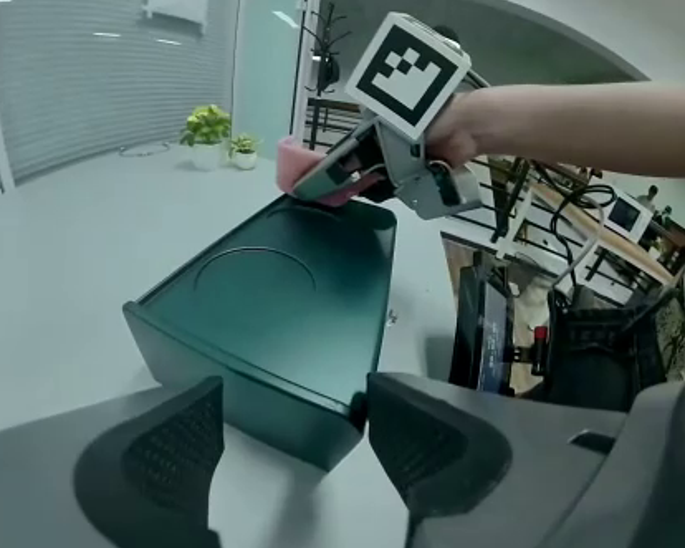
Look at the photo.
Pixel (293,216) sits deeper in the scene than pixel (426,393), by 16.3 cm.
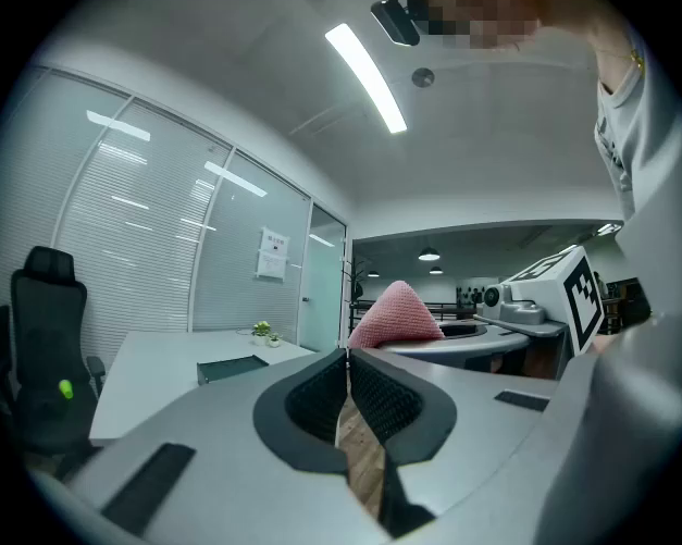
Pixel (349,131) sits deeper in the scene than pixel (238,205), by 76.7 cm.
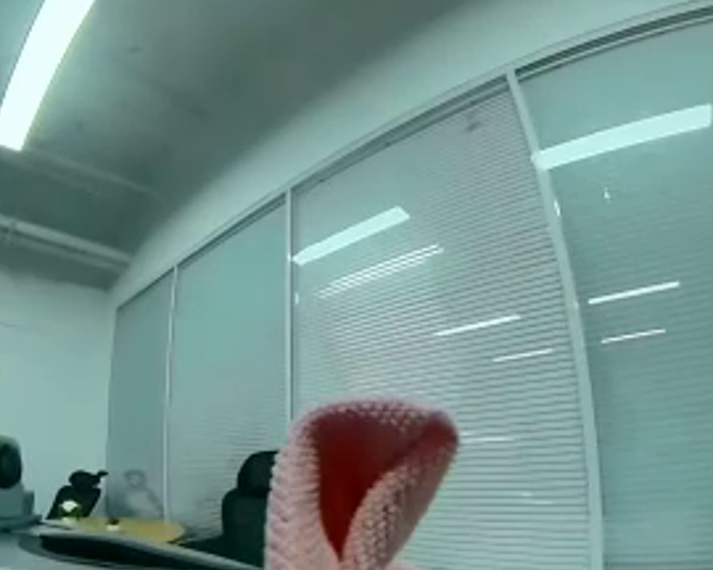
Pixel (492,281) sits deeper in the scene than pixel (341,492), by 103.8 cm.
